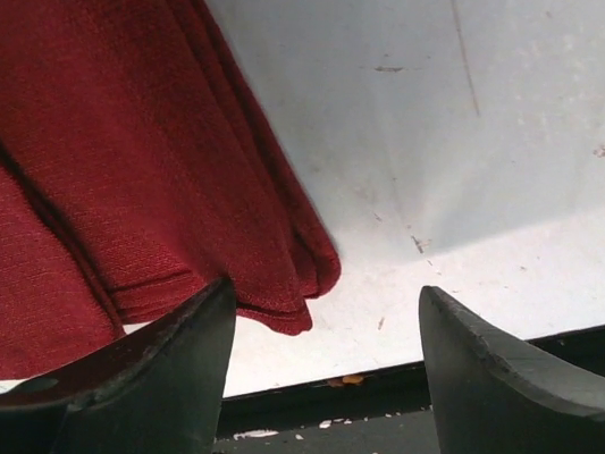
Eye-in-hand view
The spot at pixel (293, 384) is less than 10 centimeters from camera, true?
no
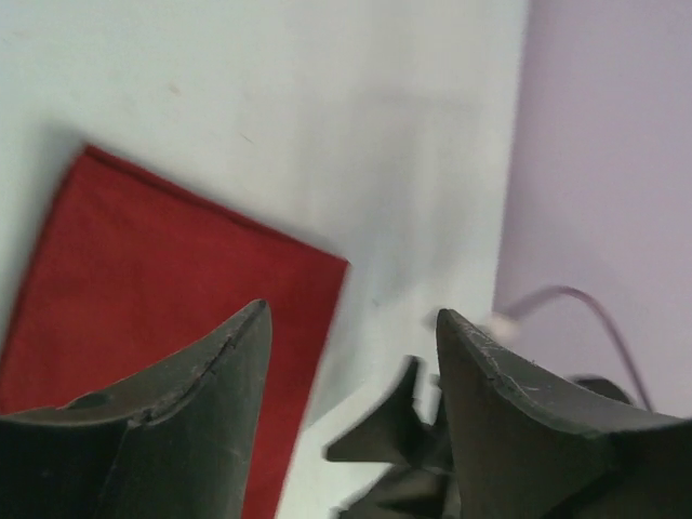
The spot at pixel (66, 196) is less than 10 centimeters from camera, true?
no
